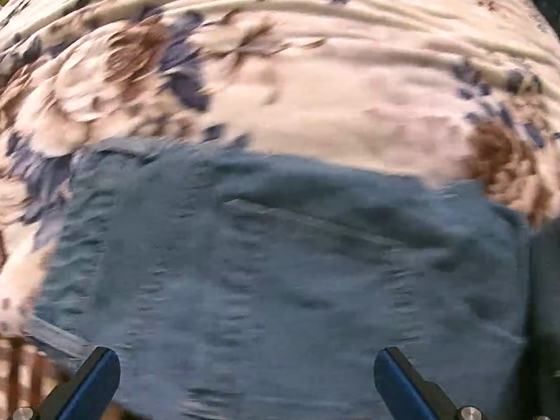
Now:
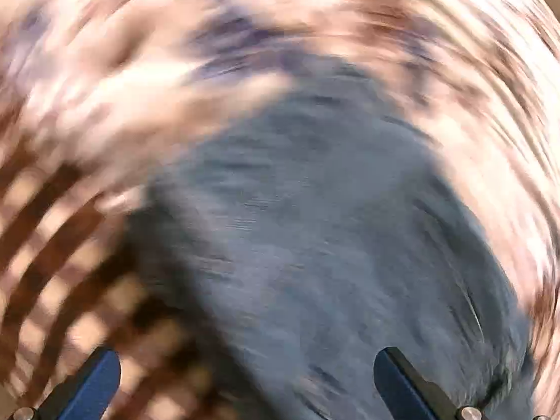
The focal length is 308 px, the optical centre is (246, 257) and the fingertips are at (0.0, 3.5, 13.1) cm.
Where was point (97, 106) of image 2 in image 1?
[3, 299]
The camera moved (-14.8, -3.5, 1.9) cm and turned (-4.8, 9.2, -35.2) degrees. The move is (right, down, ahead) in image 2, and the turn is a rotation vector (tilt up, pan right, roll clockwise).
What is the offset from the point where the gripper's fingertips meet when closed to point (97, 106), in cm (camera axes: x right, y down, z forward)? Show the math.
In image 1: (3, 299)
Lens distortion: too large to triangulate
Estimated depth ~ 17.3 cm
Right of the camera ~ -10.1 cm
Down from the camera ~ -10.2 cm
From the fingertips = (right, down, depth) - fingertips = (-10.1, -10.2, 17.3) - (0.0, 3.5, 13.1) = (-10.1, -13.7, 4.2) cm
Is that point where the fingertips would close? no
